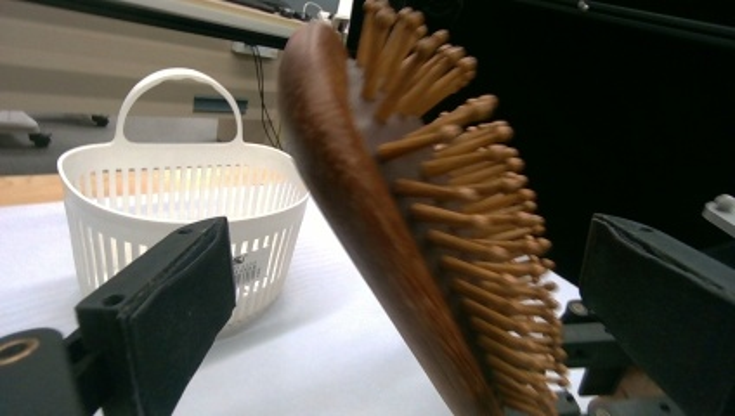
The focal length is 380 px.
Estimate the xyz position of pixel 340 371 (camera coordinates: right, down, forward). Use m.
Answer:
(-0.020, 0.118, 0.271)

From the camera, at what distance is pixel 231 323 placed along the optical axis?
0.898 ft

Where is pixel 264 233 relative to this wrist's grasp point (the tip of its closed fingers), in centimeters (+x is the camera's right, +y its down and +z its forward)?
(-7.7, 0.9, 13.1)

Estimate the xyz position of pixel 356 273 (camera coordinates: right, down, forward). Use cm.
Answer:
(-1.2, 6.5, 37.8)

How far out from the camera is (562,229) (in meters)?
1.257

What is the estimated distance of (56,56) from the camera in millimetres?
1079

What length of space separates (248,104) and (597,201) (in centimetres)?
131.9

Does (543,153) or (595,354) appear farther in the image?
(543,153)

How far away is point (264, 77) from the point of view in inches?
58.91

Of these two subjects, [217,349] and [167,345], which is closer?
[167,345]

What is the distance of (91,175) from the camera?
24.7cm

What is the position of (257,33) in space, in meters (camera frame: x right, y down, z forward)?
(-0.330, -0.519, 1.115)

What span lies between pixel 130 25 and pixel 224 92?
114.9 centimetres

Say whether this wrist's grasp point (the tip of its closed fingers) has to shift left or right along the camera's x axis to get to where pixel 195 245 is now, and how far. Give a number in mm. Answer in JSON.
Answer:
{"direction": "left", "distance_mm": 46}

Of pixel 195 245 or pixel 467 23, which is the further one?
pixel 467 23

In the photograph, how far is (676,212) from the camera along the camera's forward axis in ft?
3.291

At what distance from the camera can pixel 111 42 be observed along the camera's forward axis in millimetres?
1137

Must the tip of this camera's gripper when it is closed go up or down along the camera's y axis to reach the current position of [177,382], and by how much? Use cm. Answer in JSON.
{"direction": "down", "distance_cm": 2.5}

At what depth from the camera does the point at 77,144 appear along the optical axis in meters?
1.625

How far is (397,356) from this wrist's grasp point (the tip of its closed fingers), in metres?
0.216

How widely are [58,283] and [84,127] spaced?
1916 mm

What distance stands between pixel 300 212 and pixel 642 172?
1131 mm

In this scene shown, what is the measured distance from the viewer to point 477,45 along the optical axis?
1.356 m

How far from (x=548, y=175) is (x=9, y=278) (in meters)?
1.332

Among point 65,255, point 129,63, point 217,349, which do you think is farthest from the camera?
point 129,63

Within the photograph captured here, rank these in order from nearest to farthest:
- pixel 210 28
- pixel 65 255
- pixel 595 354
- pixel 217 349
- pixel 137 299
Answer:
pixel 137 299, pixel 595 354, pixel 217 349, pixel 65 255, pixel 210 28

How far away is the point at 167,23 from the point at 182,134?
1.155 metres
